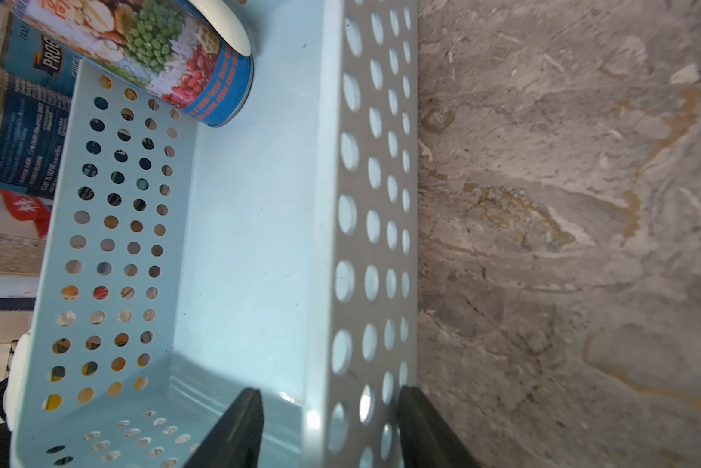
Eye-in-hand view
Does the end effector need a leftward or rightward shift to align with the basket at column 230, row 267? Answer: left
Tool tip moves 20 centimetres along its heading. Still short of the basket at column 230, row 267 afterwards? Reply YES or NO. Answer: NO
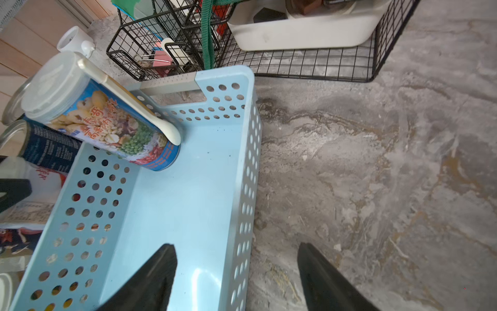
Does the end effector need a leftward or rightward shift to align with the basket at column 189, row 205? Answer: left
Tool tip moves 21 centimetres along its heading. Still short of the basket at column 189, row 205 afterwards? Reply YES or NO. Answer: NO
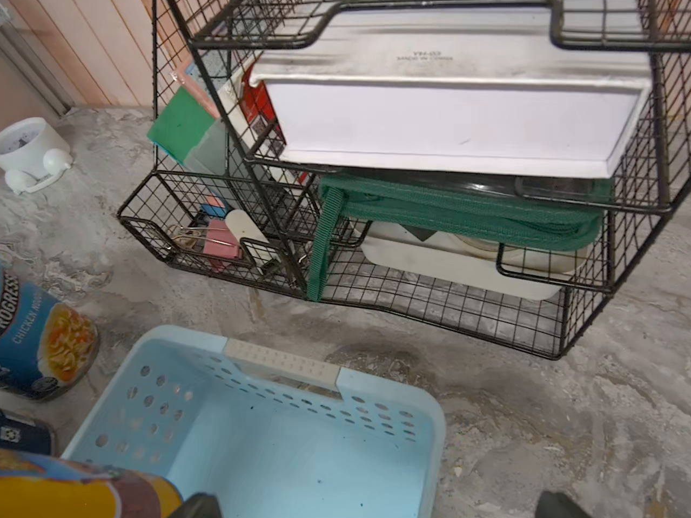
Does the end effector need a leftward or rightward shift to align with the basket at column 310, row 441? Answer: left
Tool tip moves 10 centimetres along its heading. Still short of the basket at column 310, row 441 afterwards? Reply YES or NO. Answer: YES
